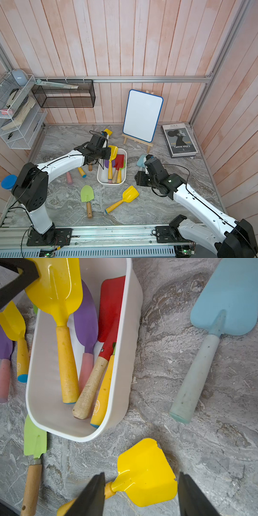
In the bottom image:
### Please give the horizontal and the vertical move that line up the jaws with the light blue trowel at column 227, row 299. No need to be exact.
Right: 0.10 m, up: 0.09 m

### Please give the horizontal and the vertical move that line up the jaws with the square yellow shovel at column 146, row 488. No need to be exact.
Right: 0.00 m, down: 0.12 m

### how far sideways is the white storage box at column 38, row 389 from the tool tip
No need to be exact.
Left: 0.17 m

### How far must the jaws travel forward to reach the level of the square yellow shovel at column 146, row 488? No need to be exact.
0.08 m

